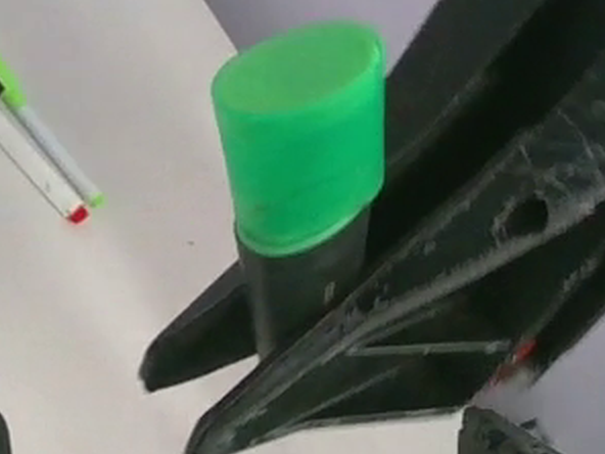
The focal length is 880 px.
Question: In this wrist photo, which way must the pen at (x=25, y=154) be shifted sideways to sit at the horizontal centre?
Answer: right

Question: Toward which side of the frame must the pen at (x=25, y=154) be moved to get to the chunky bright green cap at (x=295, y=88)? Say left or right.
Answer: right

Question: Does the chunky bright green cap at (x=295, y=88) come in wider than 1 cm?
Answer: Yes

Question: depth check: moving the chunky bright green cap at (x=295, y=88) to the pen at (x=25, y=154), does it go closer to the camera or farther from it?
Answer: farther

